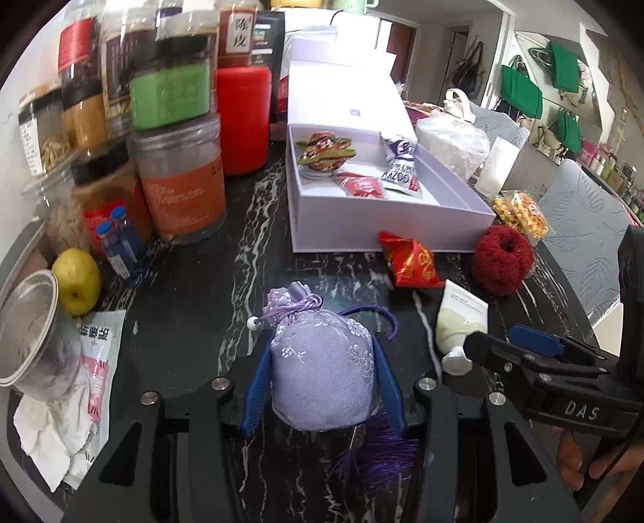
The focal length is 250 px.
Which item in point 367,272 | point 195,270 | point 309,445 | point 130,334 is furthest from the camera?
point 367,272

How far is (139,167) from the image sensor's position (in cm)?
15.5

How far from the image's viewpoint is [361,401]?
87mm

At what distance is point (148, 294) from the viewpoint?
16.9 cm

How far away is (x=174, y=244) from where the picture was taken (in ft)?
0.690

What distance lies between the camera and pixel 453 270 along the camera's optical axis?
23.6cm

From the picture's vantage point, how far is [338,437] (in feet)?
0.405

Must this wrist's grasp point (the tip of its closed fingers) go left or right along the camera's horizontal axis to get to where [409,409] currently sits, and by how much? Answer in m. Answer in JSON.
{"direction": "right", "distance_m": 0.029}

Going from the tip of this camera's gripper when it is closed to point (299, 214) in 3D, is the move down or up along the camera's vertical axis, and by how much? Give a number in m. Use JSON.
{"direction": "up", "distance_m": 0.082}

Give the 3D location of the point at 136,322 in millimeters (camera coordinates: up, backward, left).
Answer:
(-39, -151, 144)

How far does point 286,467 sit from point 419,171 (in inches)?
16.64

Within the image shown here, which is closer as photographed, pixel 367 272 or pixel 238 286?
pixel 238 286

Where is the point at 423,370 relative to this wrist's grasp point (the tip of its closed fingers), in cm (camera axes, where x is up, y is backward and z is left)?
(-3.6, -2.8, -7.5)

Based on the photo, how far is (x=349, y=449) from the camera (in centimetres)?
11.8

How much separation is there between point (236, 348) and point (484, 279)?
0.236 metres

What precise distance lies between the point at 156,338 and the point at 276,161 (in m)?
0.310

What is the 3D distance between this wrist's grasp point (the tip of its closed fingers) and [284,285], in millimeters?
76

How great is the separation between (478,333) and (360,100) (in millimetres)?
420

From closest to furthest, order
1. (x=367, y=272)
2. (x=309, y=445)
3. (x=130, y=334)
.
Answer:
(x=309, y=445), (x=130, y=334), (x=367, y=272)

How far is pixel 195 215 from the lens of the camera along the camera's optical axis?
0.197m

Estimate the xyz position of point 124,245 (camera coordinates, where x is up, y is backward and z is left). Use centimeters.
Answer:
(2.2, -15.1, 15.8)

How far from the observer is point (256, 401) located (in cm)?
7.6

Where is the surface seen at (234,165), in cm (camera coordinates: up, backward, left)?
(14.2, -29.4, 11.5)

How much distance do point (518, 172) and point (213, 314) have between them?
2554mm

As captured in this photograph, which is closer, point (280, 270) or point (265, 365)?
point (265, 365)

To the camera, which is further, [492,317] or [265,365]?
[492,317]

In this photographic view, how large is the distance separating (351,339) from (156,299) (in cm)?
16.3
